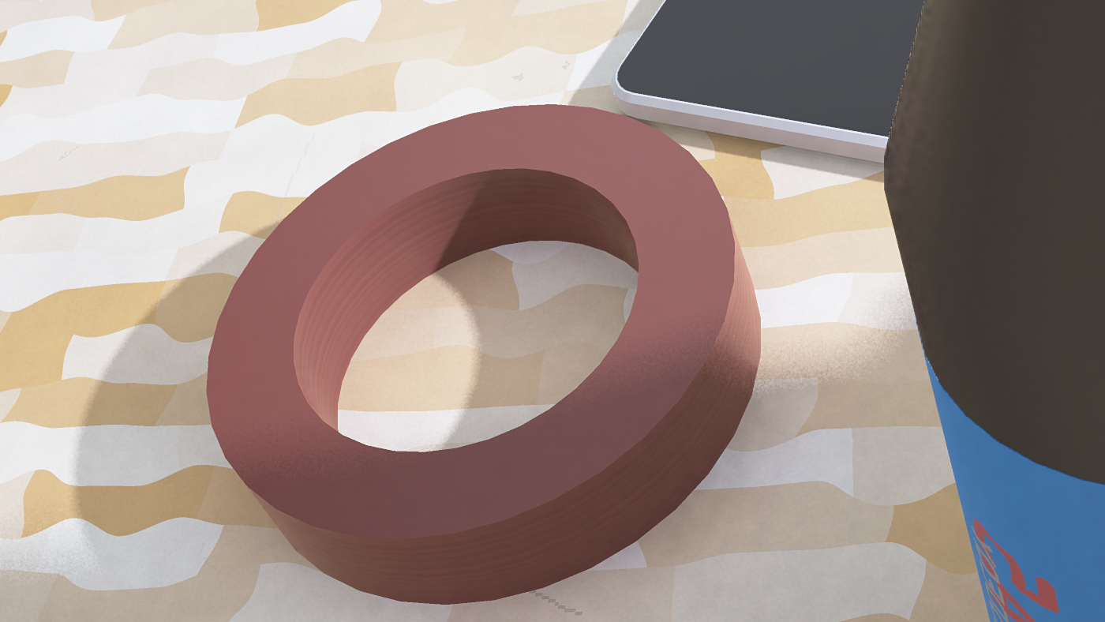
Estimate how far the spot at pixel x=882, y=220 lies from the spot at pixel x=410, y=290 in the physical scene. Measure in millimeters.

109

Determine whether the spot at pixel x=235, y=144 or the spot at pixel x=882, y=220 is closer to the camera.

spot at pixel x=882, y=220

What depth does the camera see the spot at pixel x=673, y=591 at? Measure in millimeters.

337

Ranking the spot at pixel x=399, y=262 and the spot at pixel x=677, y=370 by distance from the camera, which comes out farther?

spot at pixel x=399, y=262

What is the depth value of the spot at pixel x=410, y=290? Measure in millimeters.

411

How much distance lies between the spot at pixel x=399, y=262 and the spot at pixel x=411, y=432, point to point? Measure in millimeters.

44

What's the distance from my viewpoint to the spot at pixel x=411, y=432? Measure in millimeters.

383

